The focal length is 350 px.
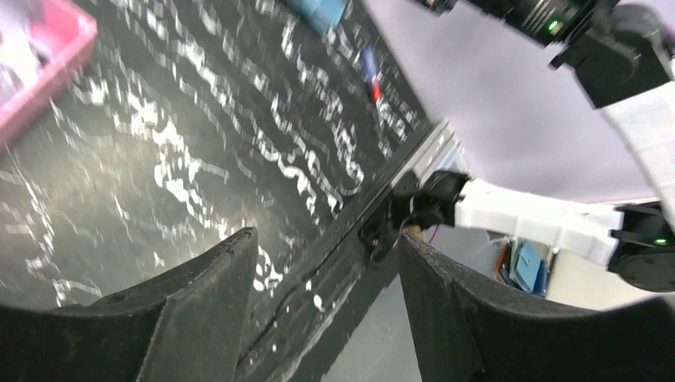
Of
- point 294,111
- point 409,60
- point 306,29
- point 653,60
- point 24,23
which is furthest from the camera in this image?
point 409,60

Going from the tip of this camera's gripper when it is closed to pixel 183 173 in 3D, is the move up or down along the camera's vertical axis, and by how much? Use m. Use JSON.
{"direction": "up", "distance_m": 0.043}

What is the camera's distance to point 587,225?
0.43 m

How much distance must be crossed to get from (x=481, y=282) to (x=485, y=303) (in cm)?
1.9

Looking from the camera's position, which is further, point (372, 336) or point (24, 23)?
point (372, 336)

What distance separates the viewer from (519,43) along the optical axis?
2.003ft

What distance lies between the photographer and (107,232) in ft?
1.20

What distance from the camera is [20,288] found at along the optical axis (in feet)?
1.04

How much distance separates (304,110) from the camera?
21.87 inches

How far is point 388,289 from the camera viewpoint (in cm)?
61.2

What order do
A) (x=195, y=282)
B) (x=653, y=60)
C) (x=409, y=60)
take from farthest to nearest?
1. (x=409, y=60)
2. (x=653, y=60)
3. (x=195, y=282)

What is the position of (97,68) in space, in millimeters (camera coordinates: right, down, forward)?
(-263, -142, 382)

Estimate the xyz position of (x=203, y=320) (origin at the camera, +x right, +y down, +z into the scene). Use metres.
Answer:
(-0.033, 0.033, 0.089)

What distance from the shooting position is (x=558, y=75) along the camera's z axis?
0.61 meters

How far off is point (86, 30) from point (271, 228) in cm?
30.0

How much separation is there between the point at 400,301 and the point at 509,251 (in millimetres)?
401

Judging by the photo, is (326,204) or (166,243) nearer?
(166,243)

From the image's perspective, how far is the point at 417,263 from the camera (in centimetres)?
11.6

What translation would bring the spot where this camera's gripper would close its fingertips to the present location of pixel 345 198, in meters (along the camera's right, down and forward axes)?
(0.026, -0.011, 0.433)

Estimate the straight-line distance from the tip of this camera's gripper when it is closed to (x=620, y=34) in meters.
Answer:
0.31

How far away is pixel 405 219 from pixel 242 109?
318 mm

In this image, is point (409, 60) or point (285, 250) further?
point (409, 60)

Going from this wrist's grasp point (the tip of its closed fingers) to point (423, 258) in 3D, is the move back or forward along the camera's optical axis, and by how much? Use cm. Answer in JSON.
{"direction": "back", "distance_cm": 3.9}

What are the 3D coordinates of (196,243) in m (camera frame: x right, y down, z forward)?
(-0.166, 0.060, 0.421)

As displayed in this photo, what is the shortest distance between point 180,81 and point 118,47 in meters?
0.07

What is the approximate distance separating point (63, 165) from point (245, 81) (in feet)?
0.82

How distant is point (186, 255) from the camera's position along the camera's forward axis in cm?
41.3
